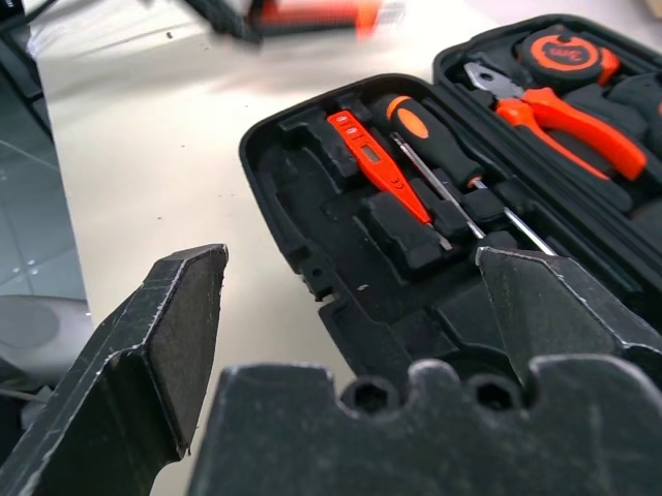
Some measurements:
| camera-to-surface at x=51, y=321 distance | 380 mm |
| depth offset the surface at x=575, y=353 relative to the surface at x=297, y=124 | -204 mm |
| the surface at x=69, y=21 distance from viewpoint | 421 mm |
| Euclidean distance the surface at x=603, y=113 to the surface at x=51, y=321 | 476 mm |
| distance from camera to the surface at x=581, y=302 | 65 mm |
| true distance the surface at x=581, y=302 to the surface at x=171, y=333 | 66 mm |
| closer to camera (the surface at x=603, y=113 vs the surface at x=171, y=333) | the surface at x=171, y=333 |
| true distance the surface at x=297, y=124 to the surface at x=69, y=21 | 327 mm |
